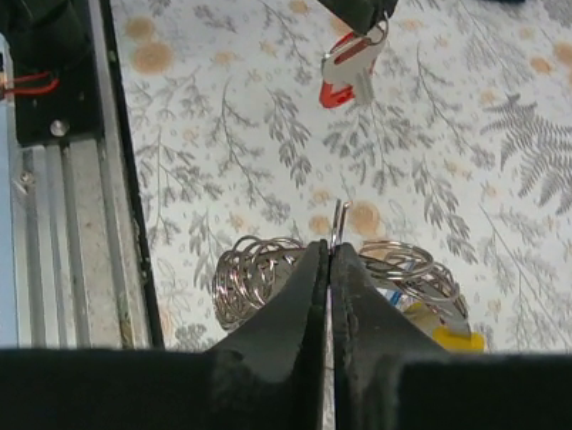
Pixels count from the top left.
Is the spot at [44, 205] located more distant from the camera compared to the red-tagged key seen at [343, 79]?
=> Yes.
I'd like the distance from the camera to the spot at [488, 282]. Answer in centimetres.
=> 45.9 centimetres, roughly.
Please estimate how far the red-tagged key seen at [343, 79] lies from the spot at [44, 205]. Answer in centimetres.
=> I'd say 36.1 centimetres.
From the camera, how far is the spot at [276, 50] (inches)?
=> 21.8 inches, roughly.
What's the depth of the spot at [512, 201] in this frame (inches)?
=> I'd say 19.4 inches.
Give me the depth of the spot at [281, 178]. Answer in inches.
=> Depth: 19.4 inches.
